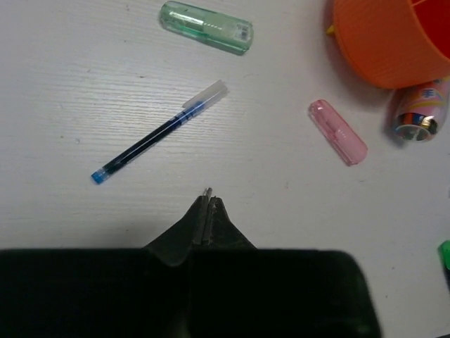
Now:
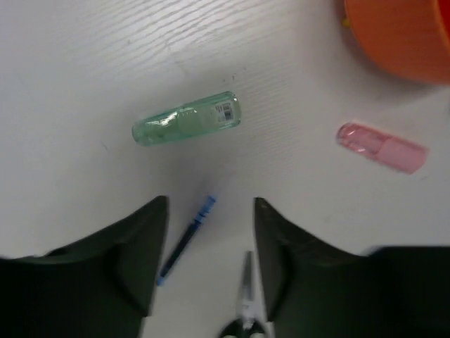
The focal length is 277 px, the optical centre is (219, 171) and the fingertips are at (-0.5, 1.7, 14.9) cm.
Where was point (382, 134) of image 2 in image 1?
[341, 118]
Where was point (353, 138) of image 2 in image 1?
[320, 113]
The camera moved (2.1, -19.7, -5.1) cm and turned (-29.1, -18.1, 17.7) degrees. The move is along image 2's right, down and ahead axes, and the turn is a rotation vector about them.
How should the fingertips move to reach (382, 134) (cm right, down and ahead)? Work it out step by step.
In image 1: (341, 118)
Lens distortion: small
Without the rotation = (341, 118) rotated by (29.1, 18.1, -17.7) degrees = (478, -193)
Disparity in y = -193 - 134 = -327 px
Pixels from centre = -193 - 171 = -364 px
Depth = (focal length × move down - pixels from centre × move ahead) / disparity = (277 × (-19.7) - (-364) × (-5.1)) / (-327) = (-5456.9 - 1856.4) / (-327) = -7313.3 / (-327) = 22.4 cm
Right of the camera ≈ 13.4 cm
Down from the camera ≈ -3.0 cm
From the fingertips = (right, down, depth) - fingertips = (13.4, -3.0, 22.4) - (-0.5, 1.7, 14.9) = (13.9, -4.7, 7.5) cm
If I closed now, would that point be between the fingertips? no
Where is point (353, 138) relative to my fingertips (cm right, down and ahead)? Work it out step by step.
In image 1: (320, 113)
Lens distortion: small
Without the rotation = (320, 113) rotated by (29.1, 18.1, -17.7) degrees = (435, -180)
Disparity in y = -180 - 138 = -318 px
Pixels from centre = -180 - 171 = -351 px
Depth = (focal length × move down - pixels from centre × move ahead) / disparity = (277 × (-19.7) - (-351) × (-5.1)) / (-318) = (-5456.9 - 1790.1) / (-318) = -7247 / (-318) = 22.8 cm
Right of the camera = (x - centre x) × depth / focal length = (353 - 219) × 22.8 / 277 = 11.0 cm
Down from the camera = (y - centre y) × depth / focal length = (138 - 171) × 22.8 / 277 = -2.7 cm
From the fingertips = (right, down, depth) - fingertips = (11.0, -2.7, 22.8) - (-0.5, 1.7, 14.9) = (11.5, -4.4, 7.9) cm
If I closed now, would that point be between the fingertips? no
